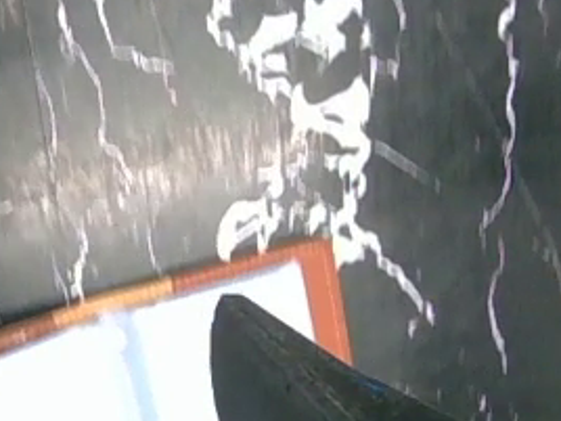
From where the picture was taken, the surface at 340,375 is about 11 centimeters away.
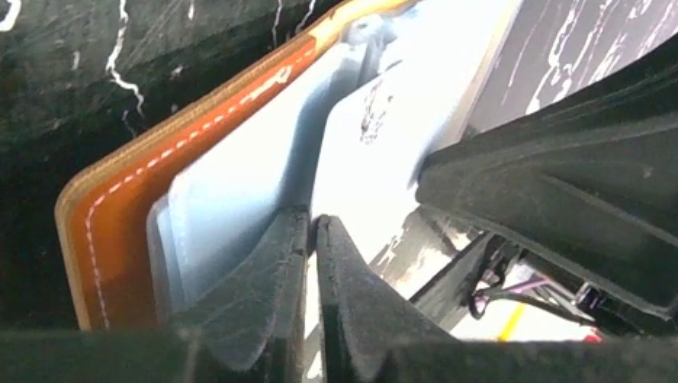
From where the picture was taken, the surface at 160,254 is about 11 centimeters away.
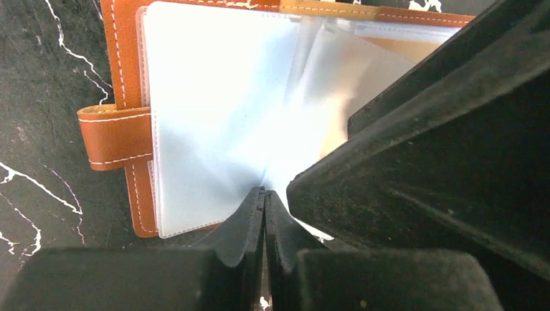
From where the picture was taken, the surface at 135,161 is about 11 centimeters away.
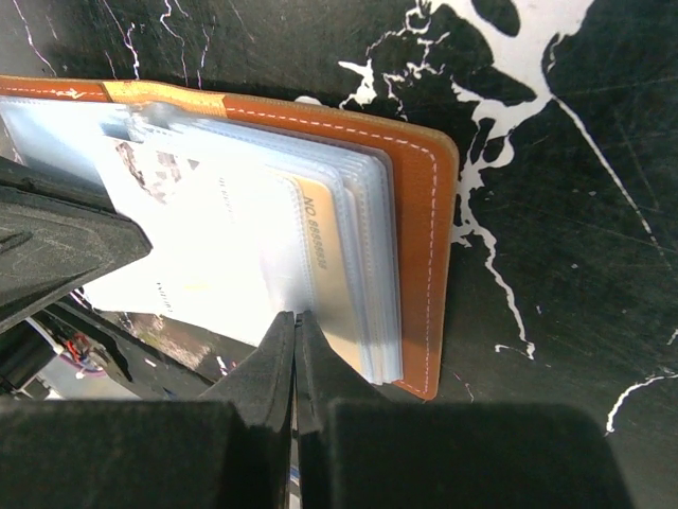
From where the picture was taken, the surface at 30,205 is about 13 centimeters away.
